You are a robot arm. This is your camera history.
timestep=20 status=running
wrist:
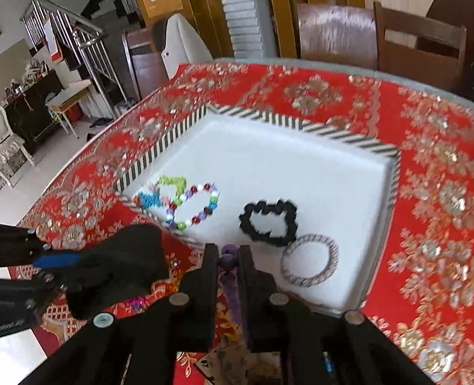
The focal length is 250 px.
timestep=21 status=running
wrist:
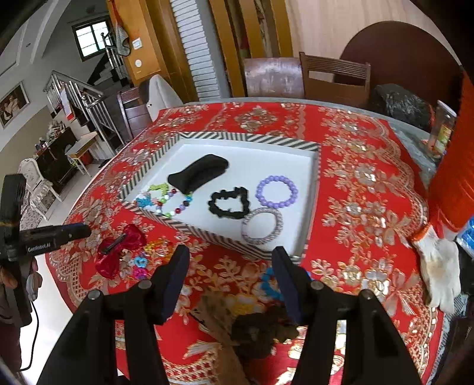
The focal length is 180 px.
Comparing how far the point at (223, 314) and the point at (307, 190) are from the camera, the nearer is the point at (223, 314).
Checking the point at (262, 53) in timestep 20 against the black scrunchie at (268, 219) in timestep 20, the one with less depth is the black scrunchie at (268, 219) in timestep 20.
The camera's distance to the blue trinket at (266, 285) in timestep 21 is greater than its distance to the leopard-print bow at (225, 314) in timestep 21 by 3.8 centimeters.
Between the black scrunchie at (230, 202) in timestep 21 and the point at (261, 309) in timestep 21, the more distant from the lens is the black scrunchie at (230, 202) in timestep 21.
